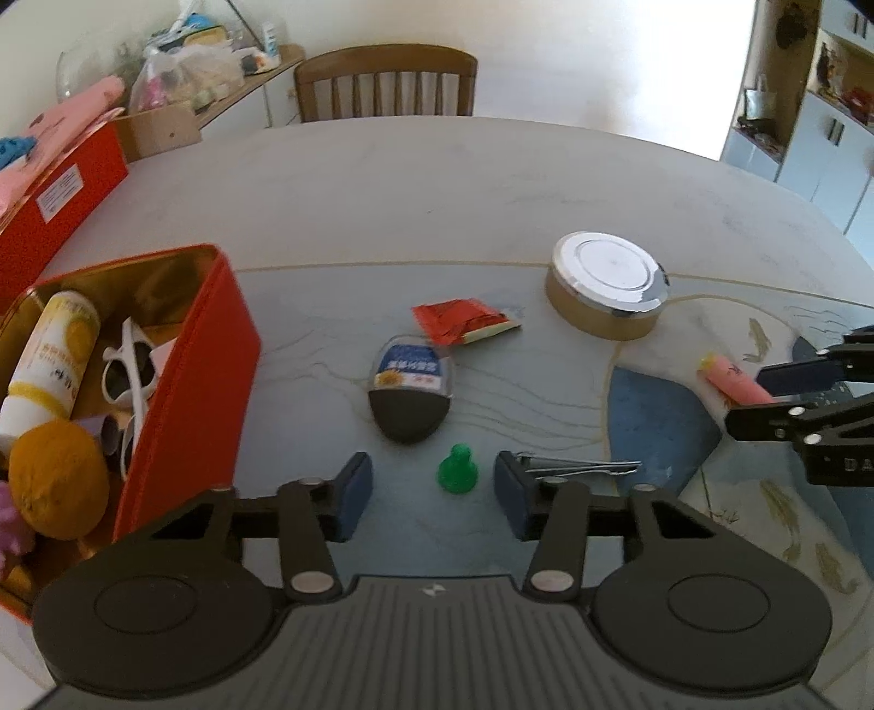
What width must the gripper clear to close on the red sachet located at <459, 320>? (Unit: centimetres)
Probably around 2 cm.
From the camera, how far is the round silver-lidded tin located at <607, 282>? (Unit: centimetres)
That's 21 cm.
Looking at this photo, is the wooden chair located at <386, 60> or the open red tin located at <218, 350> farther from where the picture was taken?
I think the wooden chair.
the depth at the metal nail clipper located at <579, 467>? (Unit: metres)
The camera is 0.17 m from the metal nail clipper located at <579, 467>.
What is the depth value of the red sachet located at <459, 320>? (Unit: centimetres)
It's 20 cm away.
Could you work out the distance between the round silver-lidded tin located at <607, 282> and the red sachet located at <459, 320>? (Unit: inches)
About 4 in apart.
